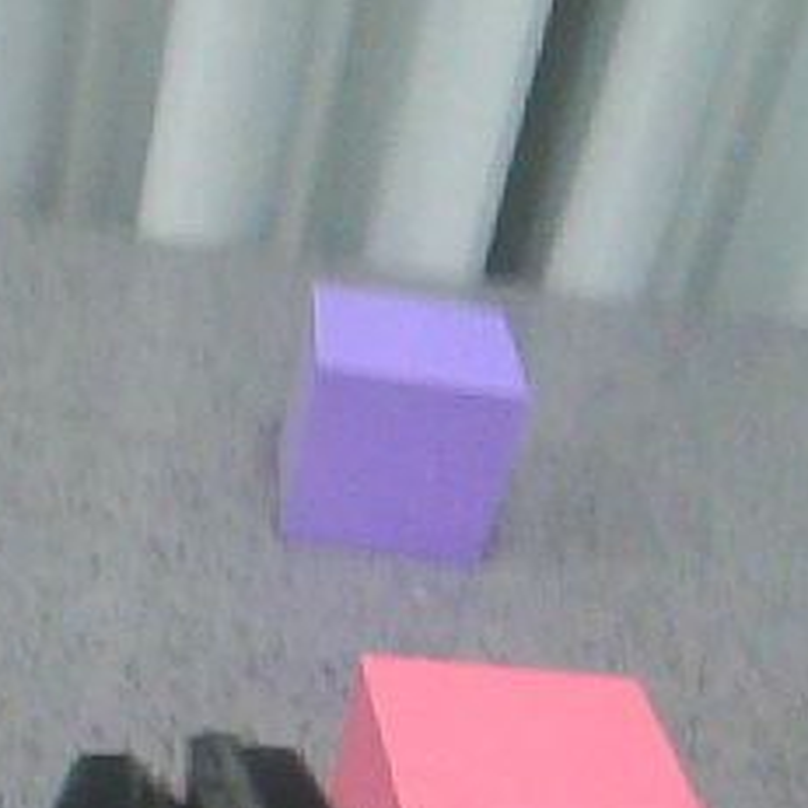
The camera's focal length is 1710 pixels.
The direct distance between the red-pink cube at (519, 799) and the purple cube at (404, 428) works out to 18.2 cm.
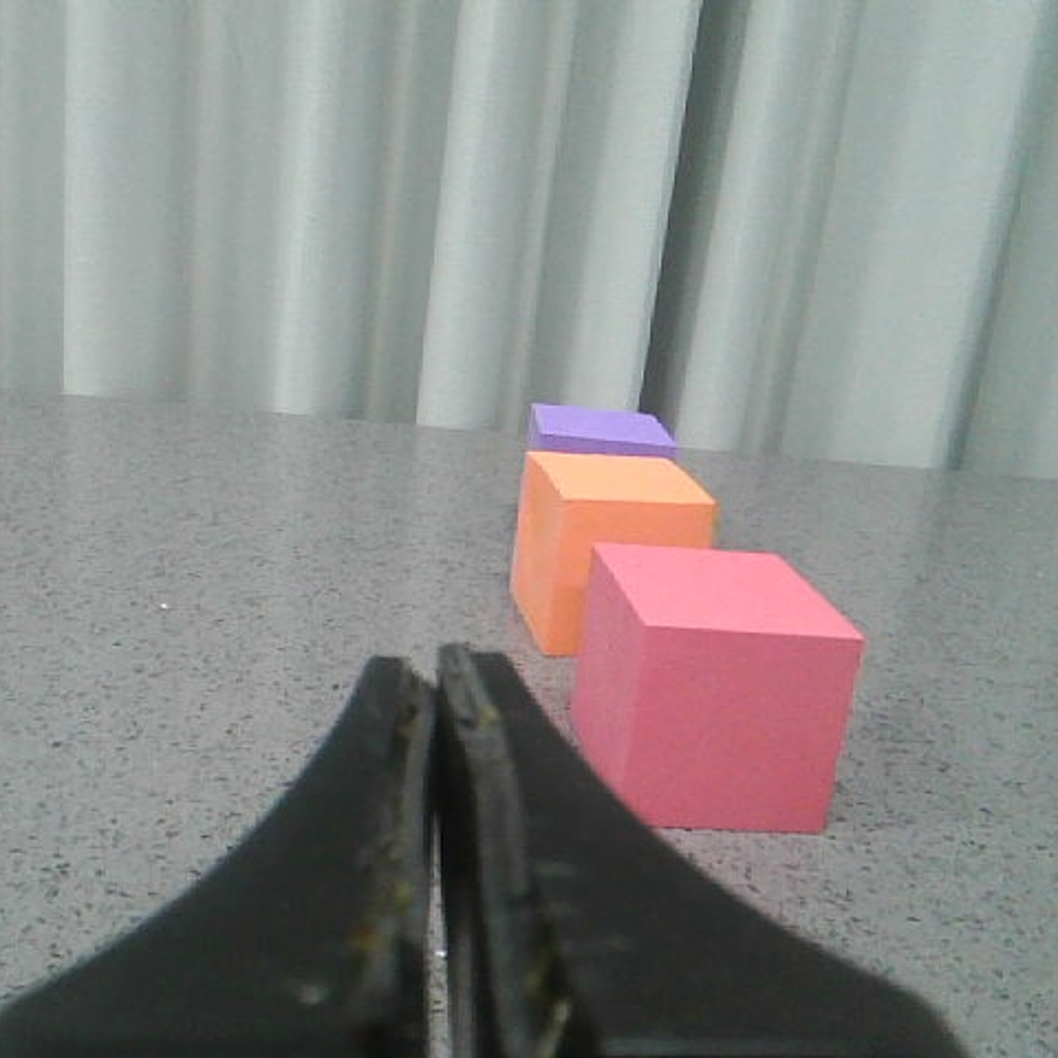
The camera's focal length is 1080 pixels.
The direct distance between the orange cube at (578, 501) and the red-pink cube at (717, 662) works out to 10.5 cm.
